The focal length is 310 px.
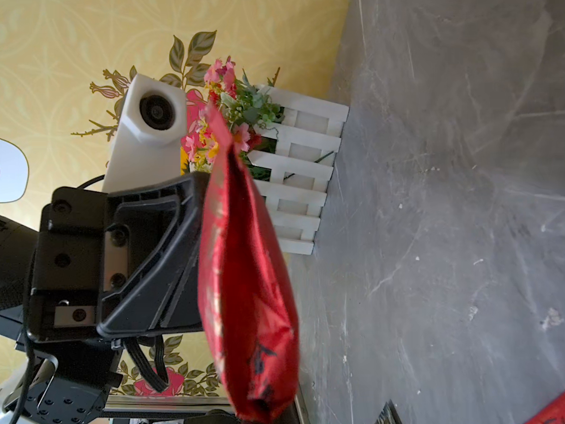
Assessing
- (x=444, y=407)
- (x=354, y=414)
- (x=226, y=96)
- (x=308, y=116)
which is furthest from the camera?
(x=308, y=116)

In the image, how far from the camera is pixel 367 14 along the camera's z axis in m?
0.410

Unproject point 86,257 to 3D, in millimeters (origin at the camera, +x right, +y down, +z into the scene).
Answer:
(-102, 22, 154)

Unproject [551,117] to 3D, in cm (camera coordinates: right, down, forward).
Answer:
(13.7, -4.4, 17.3)

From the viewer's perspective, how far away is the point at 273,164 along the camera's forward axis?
422 mm

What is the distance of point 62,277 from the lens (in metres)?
0.146

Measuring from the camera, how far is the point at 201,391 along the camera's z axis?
2.312ft

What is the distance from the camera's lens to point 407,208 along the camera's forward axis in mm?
269

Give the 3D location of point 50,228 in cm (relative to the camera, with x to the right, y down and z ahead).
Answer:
(-11.5, 0.8, 14.6)

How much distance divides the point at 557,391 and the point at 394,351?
0.116 m

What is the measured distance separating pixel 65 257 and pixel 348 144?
330 mm

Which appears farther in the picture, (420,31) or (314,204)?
(314,204)

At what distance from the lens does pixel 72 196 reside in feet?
0.502

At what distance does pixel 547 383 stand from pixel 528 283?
4.4 cm

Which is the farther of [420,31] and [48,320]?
[420,31]

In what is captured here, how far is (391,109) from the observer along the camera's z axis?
0.320 meters

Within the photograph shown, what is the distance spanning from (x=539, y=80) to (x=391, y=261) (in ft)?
0.484

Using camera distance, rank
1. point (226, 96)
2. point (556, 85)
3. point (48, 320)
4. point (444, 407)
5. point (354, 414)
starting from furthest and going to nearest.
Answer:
1. point (226, 96)
2. point (354, 414)
3. point (444, 407)
4. point (556, 85)
5. point (48, 320)

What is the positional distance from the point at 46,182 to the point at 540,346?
2.115ft

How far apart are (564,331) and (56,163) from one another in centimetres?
63.5

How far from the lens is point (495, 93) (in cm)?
20.8

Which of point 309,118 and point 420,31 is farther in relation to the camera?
point 309,118

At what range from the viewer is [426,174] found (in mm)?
255
